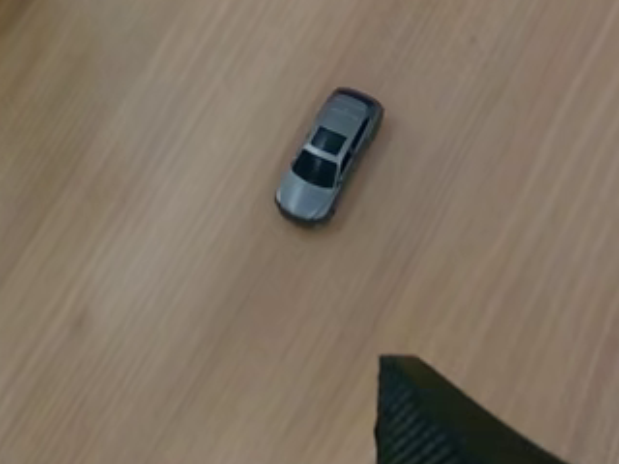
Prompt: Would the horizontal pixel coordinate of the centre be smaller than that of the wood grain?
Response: yes

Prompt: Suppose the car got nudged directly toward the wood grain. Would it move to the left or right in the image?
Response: right

